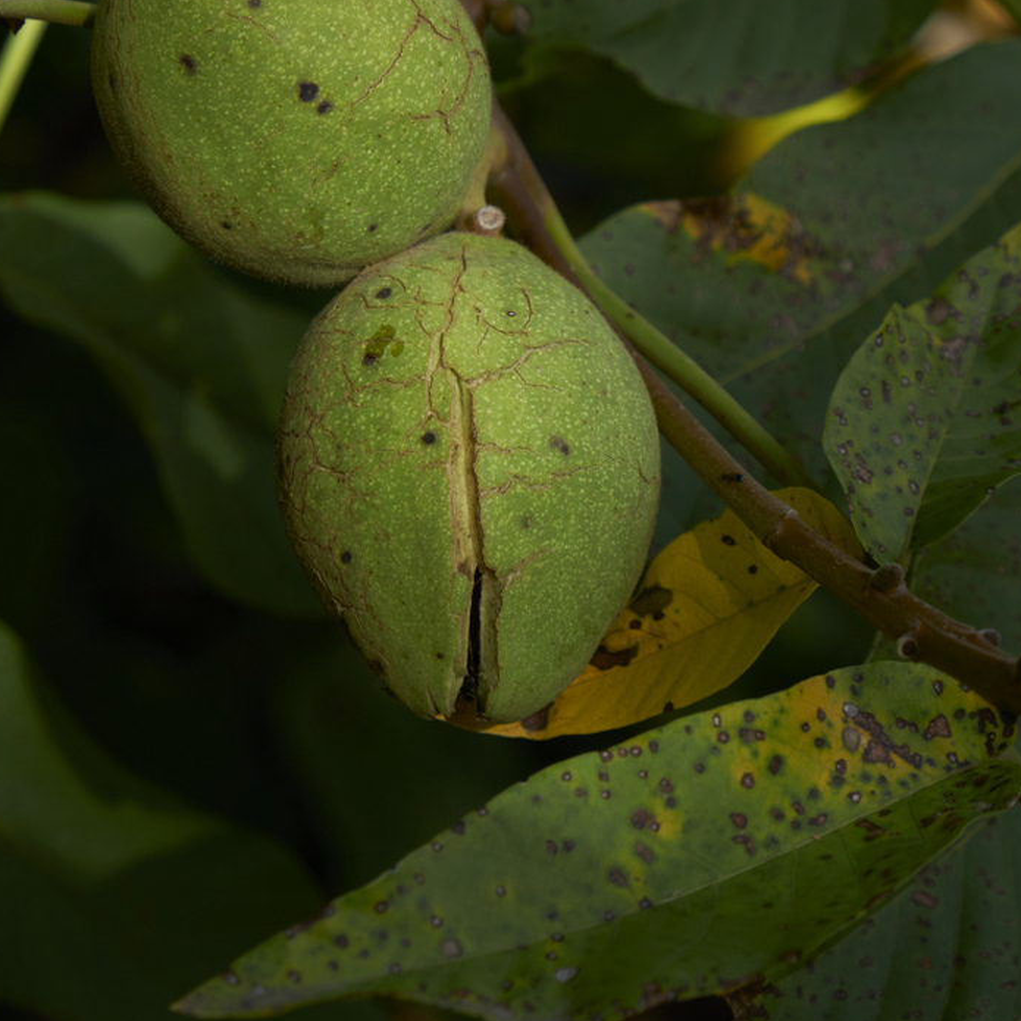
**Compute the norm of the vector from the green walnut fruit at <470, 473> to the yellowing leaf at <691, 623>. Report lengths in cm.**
It comes to 3.4 centimeters.

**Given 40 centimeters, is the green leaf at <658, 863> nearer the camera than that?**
Yes

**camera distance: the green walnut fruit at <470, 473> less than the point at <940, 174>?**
Yes

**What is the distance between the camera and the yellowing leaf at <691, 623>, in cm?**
I'd estimate 20.7 centimeters.

